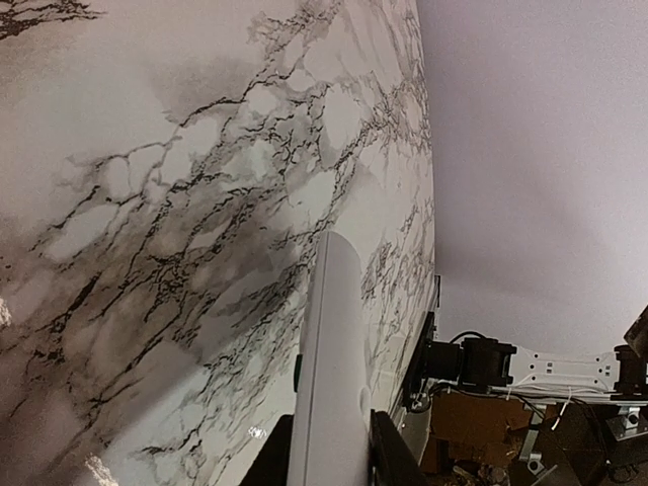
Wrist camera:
300 millimeters — is pixel (x=321, y=140) closer than that to the camera? Yes or no?
=> yes
Estimate the distance between the camera and pixel (x=232, y=116). Roughly is fine. Answer in a sentence.
=> It's 123 millimeters away.
From pixel (x=230, y=396), how far is pixel (x=117, y=60)? Roughly is fine. Tell me briefly.
=> Approximately 129 millimeters.
Find which of pixel (x=117, y=60) and pixel (x=238, y=459) lies farther from the camera. Answer in a sentence.
=> I'd go with pixel (x=238, y=459).
How far back from the lens is pixel (x=230, y=396)? Roughly is fine. Tell me briefly.
=> Depth: 130 millimeters.
Depth to pixel (x=611, y=216), please. Roughly is fine. Answer in a sentence.
=> I'd estimate 489 millimeters.
